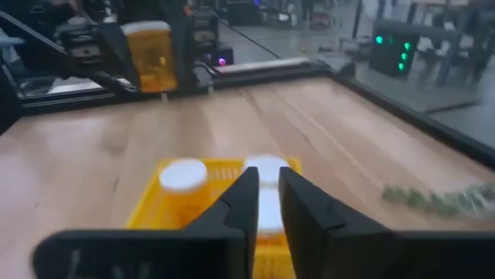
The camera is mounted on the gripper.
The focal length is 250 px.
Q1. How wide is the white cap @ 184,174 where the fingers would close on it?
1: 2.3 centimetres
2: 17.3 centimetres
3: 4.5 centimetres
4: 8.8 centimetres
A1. 3

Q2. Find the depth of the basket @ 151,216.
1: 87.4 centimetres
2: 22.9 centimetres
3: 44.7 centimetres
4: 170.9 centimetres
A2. 2

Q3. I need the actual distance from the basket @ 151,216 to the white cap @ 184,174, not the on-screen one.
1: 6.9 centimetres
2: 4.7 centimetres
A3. 2

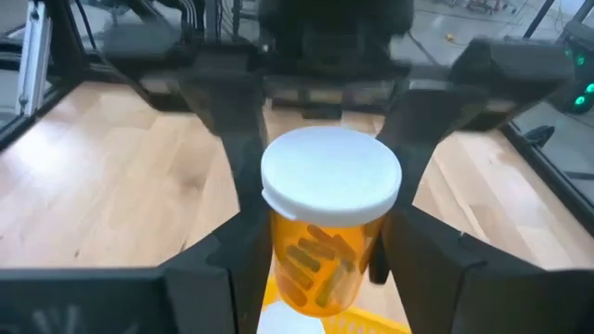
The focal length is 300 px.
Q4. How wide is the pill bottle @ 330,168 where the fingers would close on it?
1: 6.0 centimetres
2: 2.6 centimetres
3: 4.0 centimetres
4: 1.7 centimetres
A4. 3

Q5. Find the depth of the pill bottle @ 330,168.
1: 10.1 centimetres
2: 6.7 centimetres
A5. 1

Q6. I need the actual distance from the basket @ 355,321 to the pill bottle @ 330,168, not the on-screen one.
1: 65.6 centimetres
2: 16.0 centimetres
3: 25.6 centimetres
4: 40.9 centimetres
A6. 2

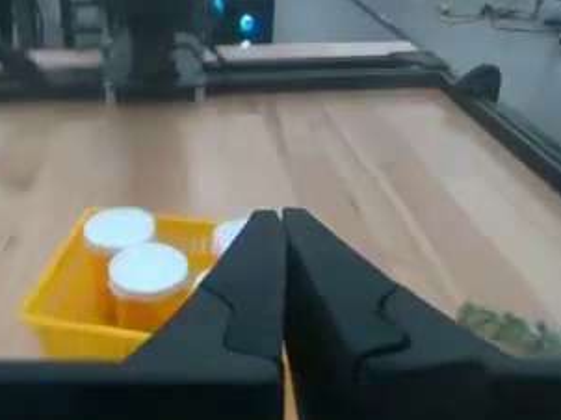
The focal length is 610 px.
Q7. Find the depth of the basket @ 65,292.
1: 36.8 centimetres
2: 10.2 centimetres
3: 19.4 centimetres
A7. 1

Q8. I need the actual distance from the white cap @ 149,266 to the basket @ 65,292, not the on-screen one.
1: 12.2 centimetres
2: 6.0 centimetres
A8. 2

